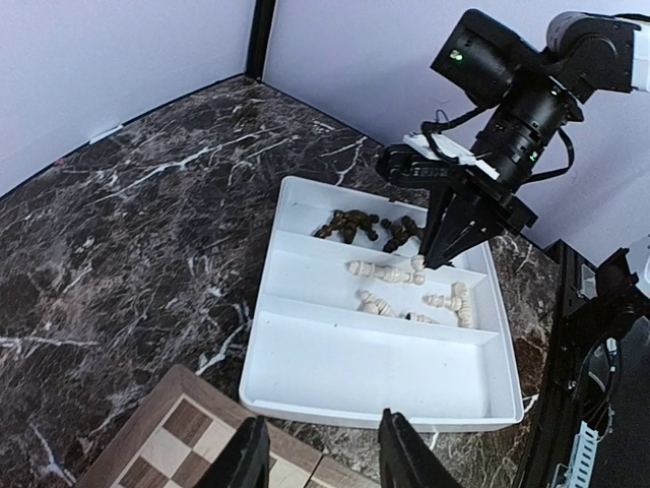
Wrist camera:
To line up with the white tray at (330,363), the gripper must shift right.
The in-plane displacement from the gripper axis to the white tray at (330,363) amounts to 1 centimeter to the right and 14 centimeters down.
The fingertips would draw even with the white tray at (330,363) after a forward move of 18 centimeters.
